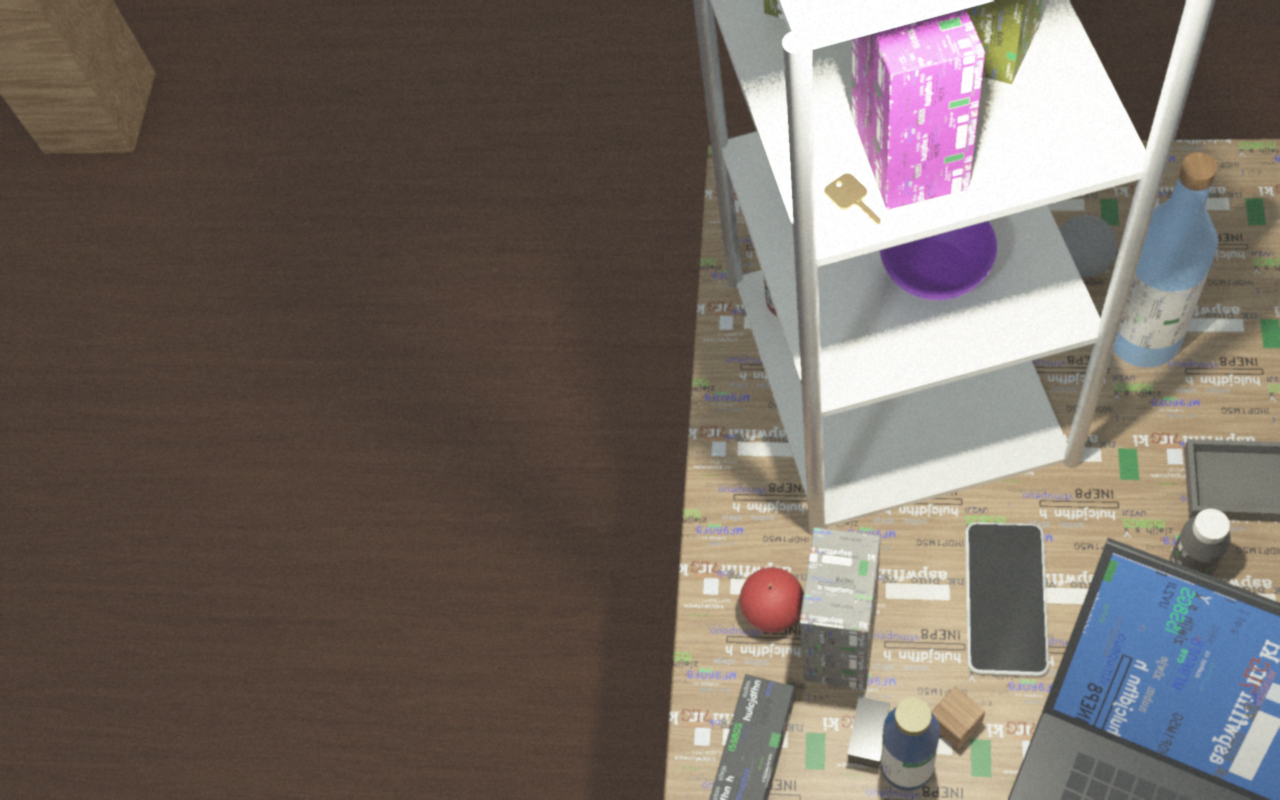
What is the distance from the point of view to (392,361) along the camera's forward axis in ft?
9.144

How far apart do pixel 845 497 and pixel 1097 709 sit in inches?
12.73

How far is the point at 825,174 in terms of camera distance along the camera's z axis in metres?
1.220

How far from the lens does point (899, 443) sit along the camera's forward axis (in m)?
1.648

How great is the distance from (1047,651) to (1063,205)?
0.525 meters

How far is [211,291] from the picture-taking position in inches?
114.27

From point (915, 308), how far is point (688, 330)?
1.320m

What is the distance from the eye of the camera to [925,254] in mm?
1459

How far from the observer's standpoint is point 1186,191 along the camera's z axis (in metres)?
1.436

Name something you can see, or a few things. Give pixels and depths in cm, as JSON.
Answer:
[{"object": "box", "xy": [918, 106], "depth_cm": 109.5}, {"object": "block", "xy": [958, 717], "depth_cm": 148.0}]

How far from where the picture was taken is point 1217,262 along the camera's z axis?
5.632 ft

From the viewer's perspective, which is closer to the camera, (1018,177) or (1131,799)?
(1018,177)

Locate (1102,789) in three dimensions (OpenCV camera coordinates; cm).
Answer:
(42.3, 35.6, 145.7)

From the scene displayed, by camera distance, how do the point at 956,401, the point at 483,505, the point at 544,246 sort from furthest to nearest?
the point at 544,246, the point at 483,505, the point at 956,401

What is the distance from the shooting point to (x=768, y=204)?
1.510 m

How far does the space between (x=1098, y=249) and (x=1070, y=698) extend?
48.5cm

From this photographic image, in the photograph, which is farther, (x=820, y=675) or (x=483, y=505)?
(x=483, y=505)

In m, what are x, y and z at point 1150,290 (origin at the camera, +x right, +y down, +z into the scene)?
(0.496, -0.106, 1.546)
